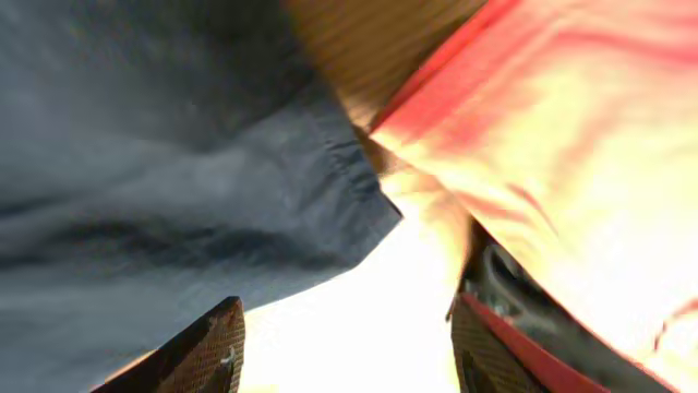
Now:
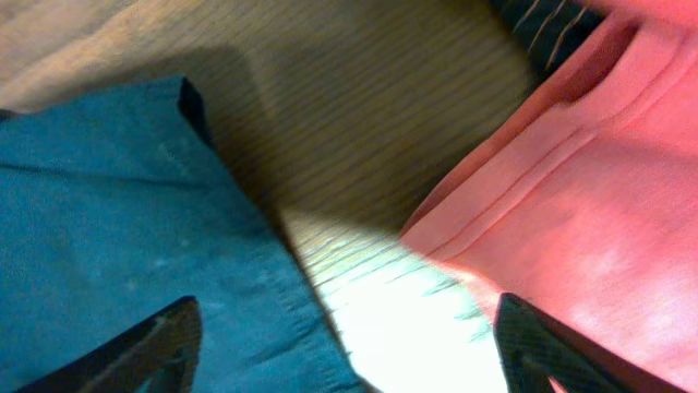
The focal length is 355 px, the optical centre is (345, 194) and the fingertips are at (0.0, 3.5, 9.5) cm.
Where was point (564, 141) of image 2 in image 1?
[520, 41]
